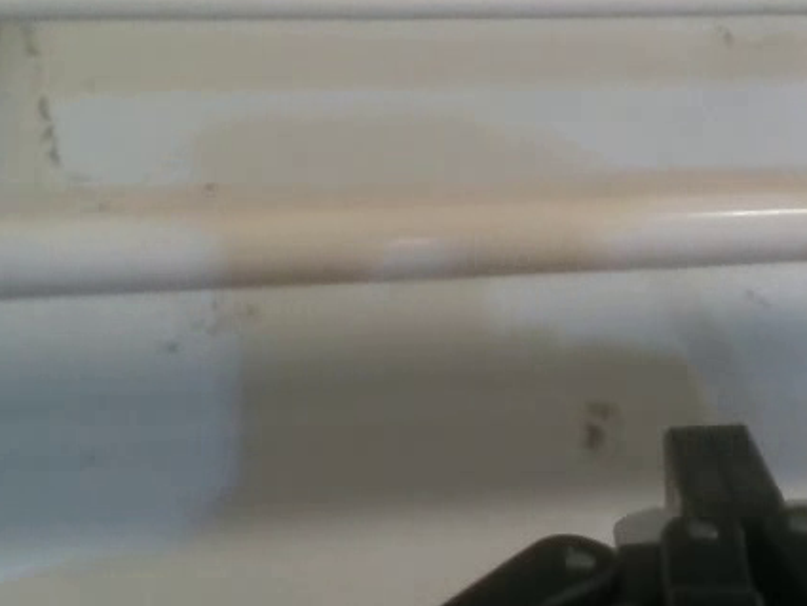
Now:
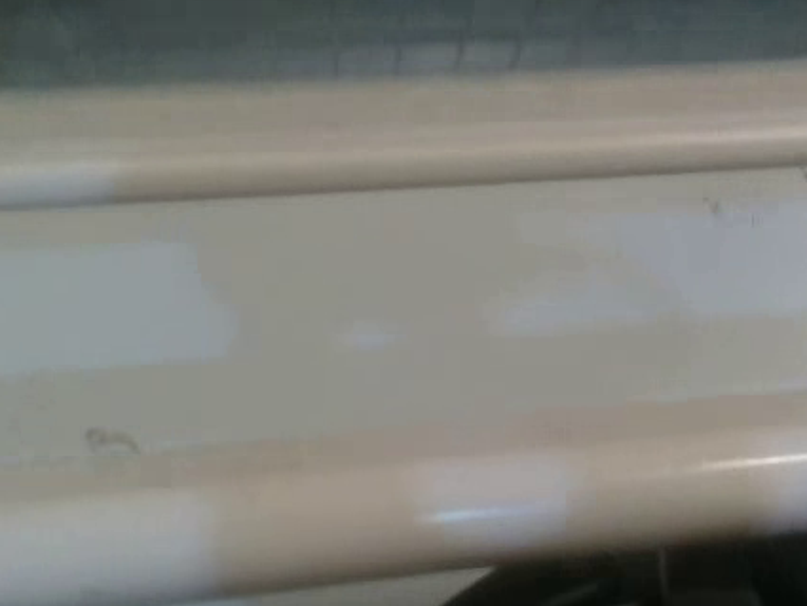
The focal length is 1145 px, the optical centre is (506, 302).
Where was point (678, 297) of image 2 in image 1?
[692, 106]
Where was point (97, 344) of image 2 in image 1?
[210, 120]
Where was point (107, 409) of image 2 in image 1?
[220, 171]
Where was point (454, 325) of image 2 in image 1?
[503, 120]
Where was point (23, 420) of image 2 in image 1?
[153, 175]
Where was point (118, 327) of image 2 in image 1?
[226, 107]
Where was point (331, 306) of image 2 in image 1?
[401, 100]
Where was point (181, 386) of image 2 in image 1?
[279, 156]
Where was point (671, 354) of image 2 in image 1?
[683, 151]
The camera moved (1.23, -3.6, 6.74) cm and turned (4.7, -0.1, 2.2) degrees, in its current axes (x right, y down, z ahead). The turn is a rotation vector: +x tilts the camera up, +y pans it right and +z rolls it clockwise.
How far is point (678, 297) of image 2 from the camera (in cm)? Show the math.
In image 1: (692, 106)
Lens distortion: small
Corrected for the turn = (692, 106) rotated by (-4.7, 0.1, -2.2) degrees = (686, 195)
Parallax in y = 195 − 297 = -102 px
Pixels from centre = 195 − 302 = -107 px
Depth = (focal length × move down − pixels from centre × move ahead) ÷ parallax = (1145 × (-3.6) − (-107) × 6.74) ÷ (-102) = (-4122 − (-721.18)) ÷ (-102) = -3400.82 ÷ (-102) = 33.3 cm
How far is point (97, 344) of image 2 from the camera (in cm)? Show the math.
In image 1: (210, 120)
Lens distortion: small
Corrected for the turn = (210, 120) rotated by (-4.7, 0.1, -2.2) degrees = (210, 227)
Parallax in y = 227 − 344 = -117 px
Pixels from centre = 227 − 302 = -75 px
Depth = (focal length × move down − pixels from centre × move ahead) ÷ parallax = (1145 × (-3.6) − (-75) × 6.74) ÷ (-117) = (-4122 − (-505.5)) ÷ (-117) = -3616.5 ÷ (-117) = 30.9 cm
